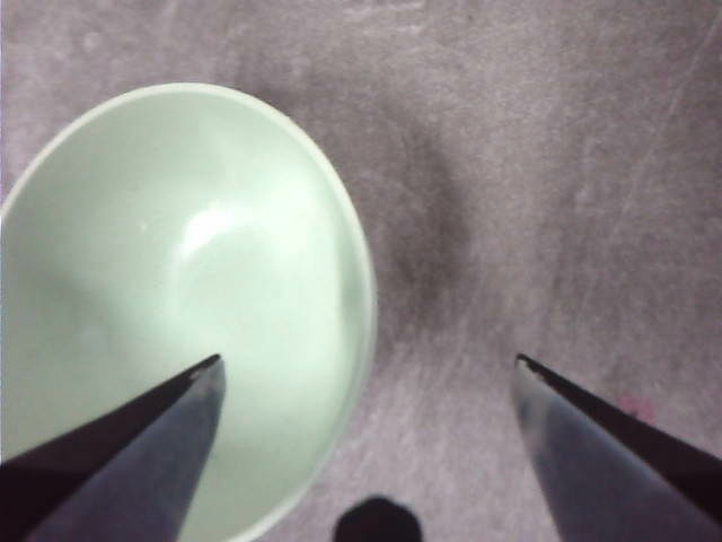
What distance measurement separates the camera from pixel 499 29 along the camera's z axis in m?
0.184

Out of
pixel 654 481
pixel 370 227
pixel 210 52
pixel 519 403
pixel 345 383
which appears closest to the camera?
pixel 654 481

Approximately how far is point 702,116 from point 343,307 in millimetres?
131

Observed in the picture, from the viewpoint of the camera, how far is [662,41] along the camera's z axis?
167 millimetres

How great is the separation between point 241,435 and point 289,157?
95 mm

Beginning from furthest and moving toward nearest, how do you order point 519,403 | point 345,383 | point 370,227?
point 370,227 → point 345,383 → point 519,403

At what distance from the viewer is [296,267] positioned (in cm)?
19.0

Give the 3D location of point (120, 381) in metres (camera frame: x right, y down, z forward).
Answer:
(-0.093, 0.042, 0.190)

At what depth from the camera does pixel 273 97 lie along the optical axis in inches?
8.15

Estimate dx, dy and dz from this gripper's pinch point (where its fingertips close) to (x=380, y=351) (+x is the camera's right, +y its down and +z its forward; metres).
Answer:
(0.004, 0.004, 0.048)

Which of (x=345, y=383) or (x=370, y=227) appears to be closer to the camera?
(x=345, y=383)

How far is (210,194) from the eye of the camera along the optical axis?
194 mm

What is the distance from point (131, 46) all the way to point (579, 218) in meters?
0.207

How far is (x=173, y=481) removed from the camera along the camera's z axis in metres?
0.103

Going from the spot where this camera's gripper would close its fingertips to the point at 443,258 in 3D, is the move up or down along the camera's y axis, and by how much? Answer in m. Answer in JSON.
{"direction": "up", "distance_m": 0.030}

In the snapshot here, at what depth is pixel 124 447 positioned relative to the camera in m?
0.085

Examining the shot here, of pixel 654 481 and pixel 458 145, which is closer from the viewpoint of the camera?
pixel 654 481

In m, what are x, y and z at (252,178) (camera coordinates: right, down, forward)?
(-0.042, -0.032, 0.181)

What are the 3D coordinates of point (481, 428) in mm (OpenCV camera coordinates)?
(37, 53, 169)

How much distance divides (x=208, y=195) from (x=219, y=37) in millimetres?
75

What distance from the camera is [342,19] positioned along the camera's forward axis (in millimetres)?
202

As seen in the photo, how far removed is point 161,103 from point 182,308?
0.084 meters

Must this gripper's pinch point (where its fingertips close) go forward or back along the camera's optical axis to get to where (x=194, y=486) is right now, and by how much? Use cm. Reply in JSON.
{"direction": "back", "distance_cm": 2.0}

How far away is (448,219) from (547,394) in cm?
8.3

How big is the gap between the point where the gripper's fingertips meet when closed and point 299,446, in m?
0.040

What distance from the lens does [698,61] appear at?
0.163 meters
